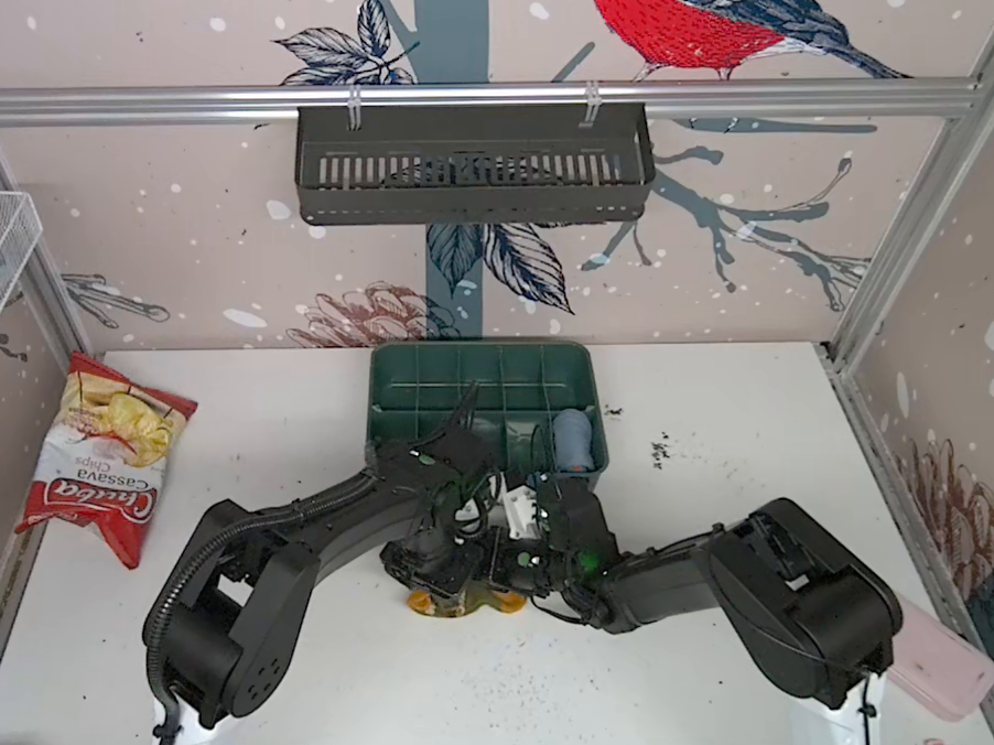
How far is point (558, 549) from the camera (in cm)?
84.3
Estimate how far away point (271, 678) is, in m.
0.558
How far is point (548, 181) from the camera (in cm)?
106.1
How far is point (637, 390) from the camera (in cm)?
117.8
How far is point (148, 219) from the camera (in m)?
1.086
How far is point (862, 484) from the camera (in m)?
1.082
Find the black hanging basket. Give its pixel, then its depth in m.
(354, 170), 0.947 m
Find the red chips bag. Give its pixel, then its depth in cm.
(112, 434), 105.2 cm
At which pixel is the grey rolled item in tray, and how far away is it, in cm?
(572, 432), 104.0 cm
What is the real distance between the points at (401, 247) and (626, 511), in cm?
48.2
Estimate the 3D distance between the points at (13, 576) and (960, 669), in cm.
114.0
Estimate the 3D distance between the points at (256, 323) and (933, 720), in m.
1.007
